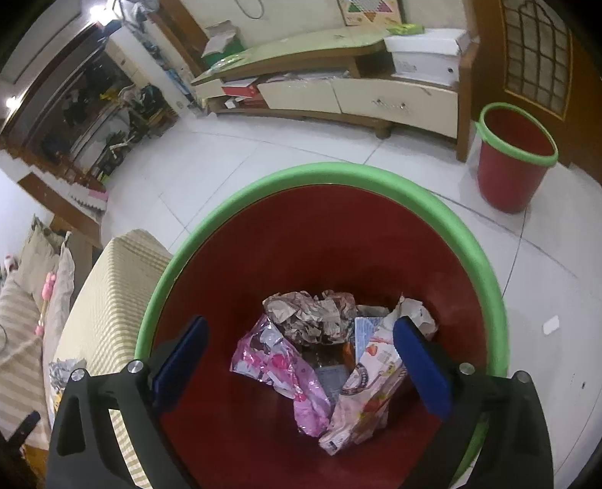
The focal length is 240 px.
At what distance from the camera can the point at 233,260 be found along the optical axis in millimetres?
201

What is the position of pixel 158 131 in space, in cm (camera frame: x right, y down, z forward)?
(-180.4, -146.8, 233.7)

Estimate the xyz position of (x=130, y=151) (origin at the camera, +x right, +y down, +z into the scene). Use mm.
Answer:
(-2976, -1666, 3076)

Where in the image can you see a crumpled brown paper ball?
[311, 314]

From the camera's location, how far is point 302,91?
876 millimetres

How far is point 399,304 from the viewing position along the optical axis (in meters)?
0.192

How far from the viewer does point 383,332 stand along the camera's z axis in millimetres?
187

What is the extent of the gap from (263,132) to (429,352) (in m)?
1.328

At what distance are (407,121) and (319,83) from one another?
375 mm

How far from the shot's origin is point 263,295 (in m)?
0.244

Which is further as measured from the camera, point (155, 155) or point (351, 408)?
point (155, 155)

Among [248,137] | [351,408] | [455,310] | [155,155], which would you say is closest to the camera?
[455,310]

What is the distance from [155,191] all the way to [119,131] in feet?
10.461

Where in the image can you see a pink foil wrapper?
(284, 375)

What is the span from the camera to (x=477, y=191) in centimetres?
58.0

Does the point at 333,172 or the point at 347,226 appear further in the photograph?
the point at 347,226

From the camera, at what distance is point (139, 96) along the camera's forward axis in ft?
6.448

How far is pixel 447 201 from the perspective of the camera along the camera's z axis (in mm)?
610

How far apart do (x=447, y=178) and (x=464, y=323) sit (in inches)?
27.69
